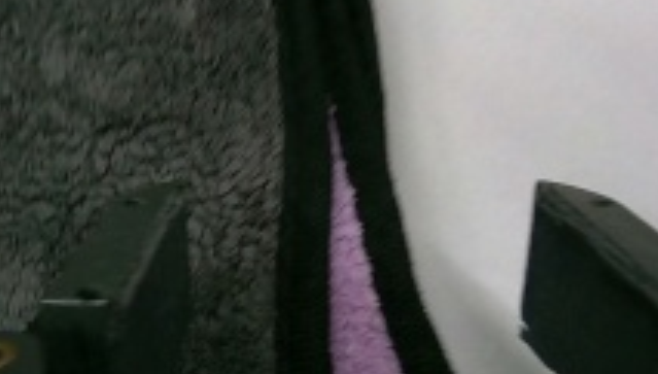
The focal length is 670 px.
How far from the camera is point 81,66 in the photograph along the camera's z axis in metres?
0.160

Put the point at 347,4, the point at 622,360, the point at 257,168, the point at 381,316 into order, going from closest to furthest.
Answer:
the point at 622,360 → the point at 381,316 → the point at 257,168 → the point at 347,4

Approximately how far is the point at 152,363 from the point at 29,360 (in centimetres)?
1.7

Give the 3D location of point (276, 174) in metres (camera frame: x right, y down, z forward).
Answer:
(-0.009, -0.002, 0.118)

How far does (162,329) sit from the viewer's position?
8.1cm

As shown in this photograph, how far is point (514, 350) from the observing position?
0.126 meters

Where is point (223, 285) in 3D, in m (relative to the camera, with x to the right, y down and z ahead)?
(-0.016, 0.015, 0.104)

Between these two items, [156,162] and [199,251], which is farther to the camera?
[156,162]

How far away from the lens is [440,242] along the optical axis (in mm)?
139

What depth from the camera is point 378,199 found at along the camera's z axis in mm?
118

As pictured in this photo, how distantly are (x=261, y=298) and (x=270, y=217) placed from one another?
0.016 metres

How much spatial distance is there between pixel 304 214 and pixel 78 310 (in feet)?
0.149

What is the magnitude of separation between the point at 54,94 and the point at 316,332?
10.0cm

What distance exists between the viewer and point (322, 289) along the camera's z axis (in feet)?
0.318

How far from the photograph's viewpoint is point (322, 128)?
12.0 centimetres

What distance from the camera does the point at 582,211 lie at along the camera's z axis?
8.9 centimetres

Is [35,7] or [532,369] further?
[35,7]

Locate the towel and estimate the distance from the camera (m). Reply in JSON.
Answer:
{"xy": [29, 125], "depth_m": 0.153}
